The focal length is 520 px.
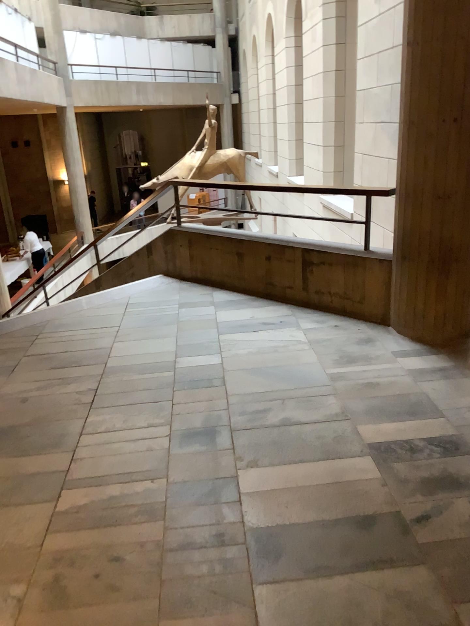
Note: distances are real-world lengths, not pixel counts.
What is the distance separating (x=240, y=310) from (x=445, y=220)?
172cm

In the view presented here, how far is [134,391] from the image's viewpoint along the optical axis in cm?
302

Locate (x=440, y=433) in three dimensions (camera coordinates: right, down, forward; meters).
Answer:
(0.94, 0.58, 2.39)

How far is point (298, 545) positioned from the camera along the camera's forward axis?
184cm

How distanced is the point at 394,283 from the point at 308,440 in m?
1.51

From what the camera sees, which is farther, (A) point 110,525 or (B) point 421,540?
(A) point 110,525

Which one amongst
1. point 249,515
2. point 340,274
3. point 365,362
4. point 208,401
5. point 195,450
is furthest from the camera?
point 340,274

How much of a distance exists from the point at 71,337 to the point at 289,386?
5.88 feet

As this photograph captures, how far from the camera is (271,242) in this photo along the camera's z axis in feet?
14.1

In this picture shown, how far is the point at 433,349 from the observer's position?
326cm

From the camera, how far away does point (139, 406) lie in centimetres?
285

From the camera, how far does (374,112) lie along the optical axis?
3314 mm

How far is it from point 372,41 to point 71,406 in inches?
112

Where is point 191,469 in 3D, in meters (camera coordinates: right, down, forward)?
(-0.19, 0.72, 2.30)

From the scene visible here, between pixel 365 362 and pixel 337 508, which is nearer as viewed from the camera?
pixel 337 508

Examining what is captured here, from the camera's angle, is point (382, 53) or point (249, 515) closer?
point (249, 515)

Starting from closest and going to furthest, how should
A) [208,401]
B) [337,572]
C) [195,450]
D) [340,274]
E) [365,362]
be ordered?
[337,572] < [195,450] < [208,401] < [365,362] < [340,274]

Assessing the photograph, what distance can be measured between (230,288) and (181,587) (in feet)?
10.4

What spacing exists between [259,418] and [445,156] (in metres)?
1.79

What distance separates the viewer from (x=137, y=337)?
12.4 ft

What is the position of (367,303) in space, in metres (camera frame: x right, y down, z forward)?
(0.96, -0.02, 3.76)

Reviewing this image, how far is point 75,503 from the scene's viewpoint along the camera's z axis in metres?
2.13

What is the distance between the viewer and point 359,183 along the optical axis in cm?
357
